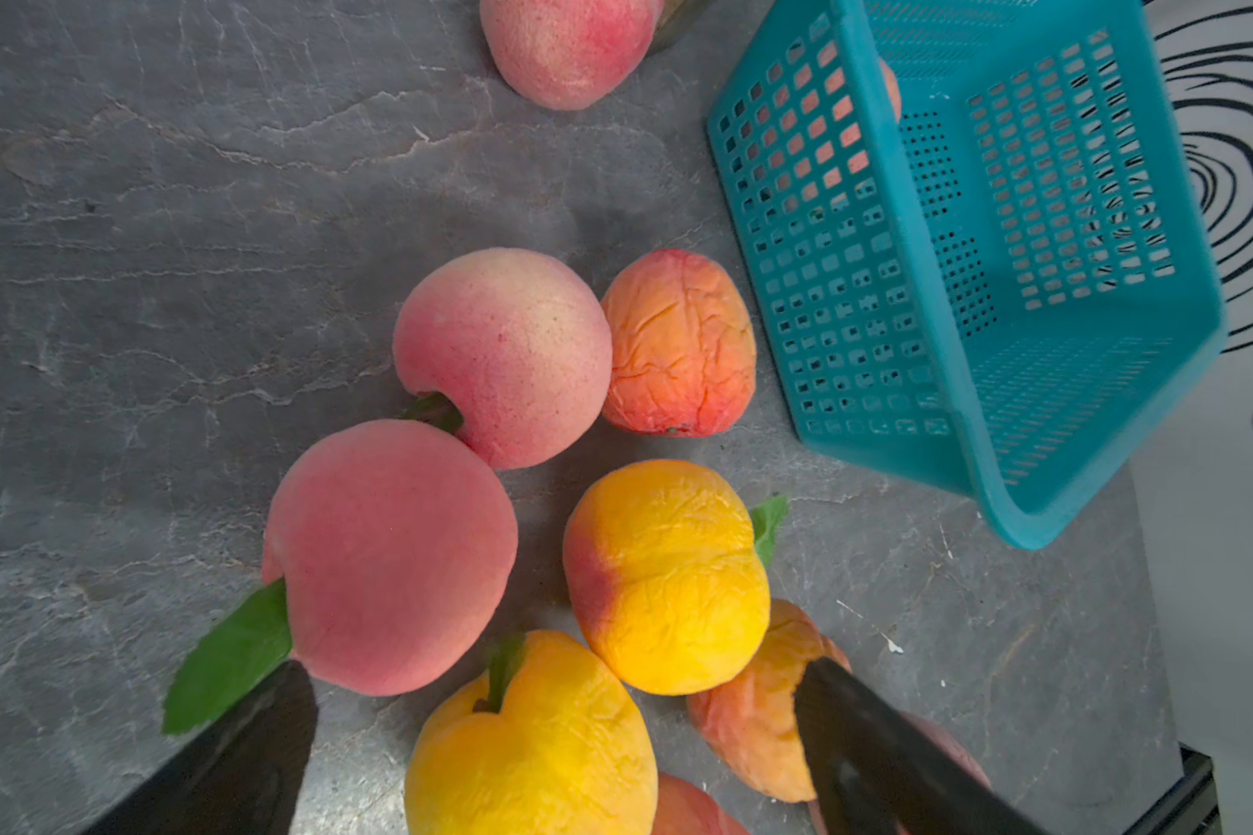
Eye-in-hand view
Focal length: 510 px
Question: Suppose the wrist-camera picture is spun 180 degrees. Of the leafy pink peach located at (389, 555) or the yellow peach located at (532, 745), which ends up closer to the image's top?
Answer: the yellow peach

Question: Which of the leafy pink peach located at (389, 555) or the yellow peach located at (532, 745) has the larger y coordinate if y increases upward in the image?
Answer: the leafy pink peach

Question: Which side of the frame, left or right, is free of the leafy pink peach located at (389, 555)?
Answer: right

